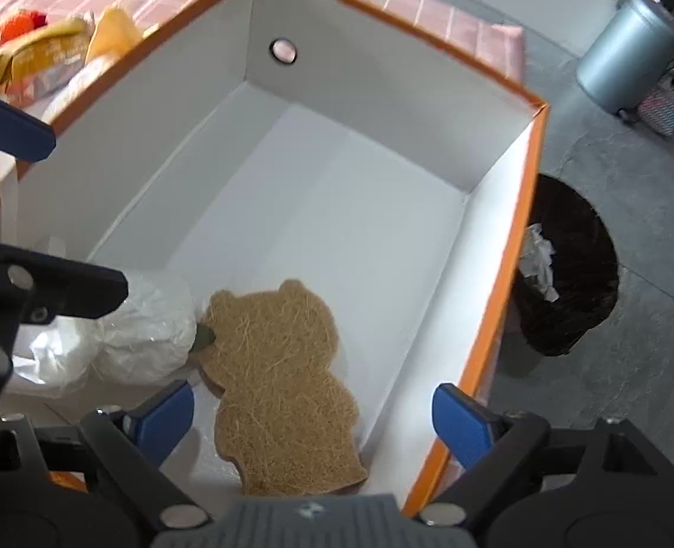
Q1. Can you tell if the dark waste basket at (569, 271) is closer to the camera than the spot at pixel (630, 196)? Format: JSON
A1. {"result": true}

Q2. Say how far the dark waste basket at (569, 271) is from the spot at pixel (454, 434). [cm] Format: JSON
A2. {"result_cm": 65.0}

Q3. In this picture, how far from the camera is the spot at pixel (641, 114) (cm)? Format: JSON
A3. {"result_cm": 118.5}

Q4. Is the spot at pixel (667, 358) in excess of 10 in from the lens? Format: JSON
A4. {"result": true}

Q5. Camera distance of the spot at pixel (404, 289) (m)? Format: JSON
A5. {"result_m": 0.291}

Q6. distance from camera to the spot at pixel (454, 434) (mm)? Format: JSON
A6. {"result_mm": 109}

